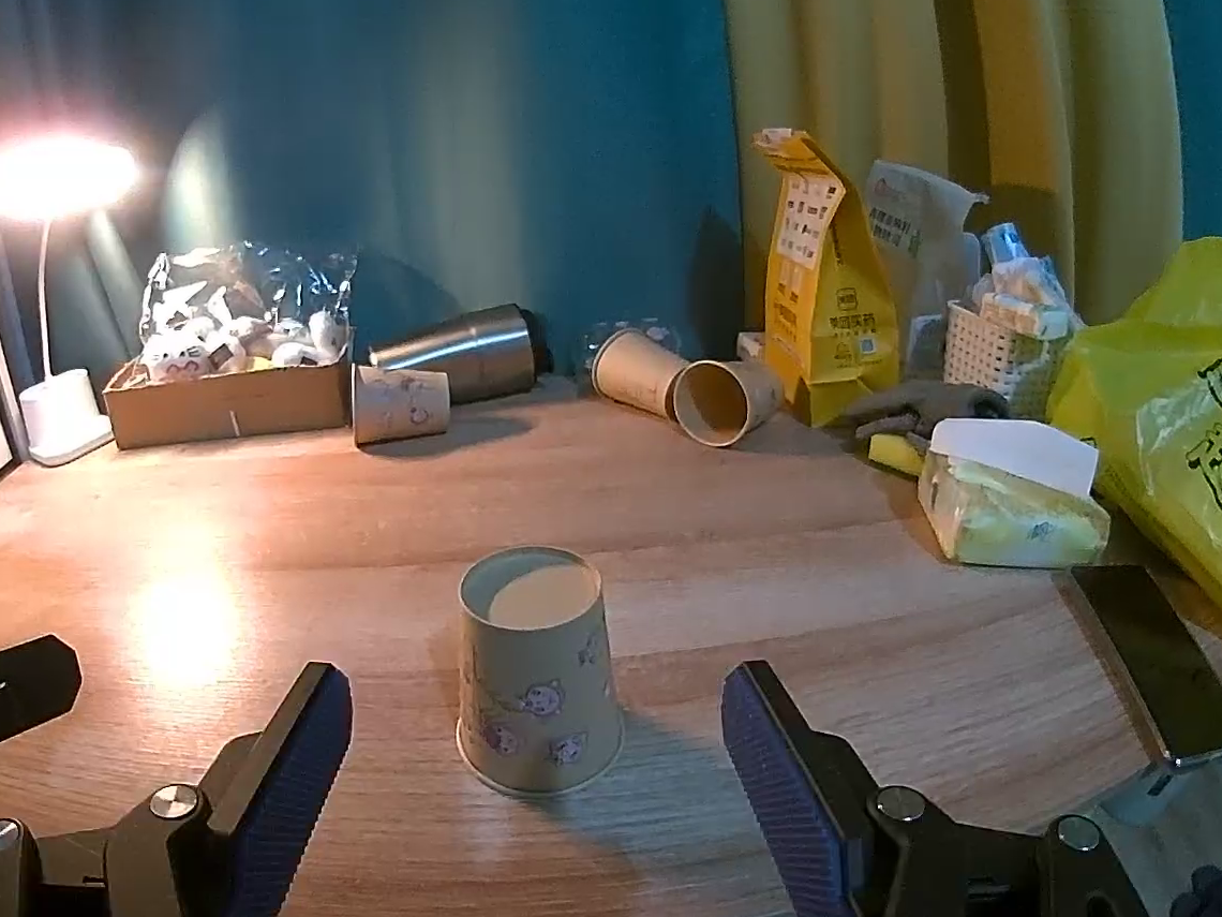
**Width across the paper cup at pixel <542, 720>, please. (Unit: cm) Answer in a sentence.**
The real width of the paper cup at pixel <542, 720> is roughly 6cm.

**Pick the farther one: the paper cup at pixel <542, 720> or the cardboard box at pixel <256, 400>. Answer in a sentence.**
Out of the paper cup at pixel <542, 720> and the cardboard box at pixel <256, 400>, the one further from the camera is the cardboard box.

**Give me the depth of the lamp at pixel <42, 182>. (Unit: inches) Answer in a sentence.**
The lamp at pixel <42, 182> lies at roughly 19in from the camera.

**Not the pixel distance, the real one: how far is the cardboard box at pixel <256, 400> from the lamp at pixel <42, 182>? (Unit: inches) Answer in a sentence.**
Between the cardboard box at pixel <256, 400> and the lamp at pixel <42, 182>, the distance is 14in.

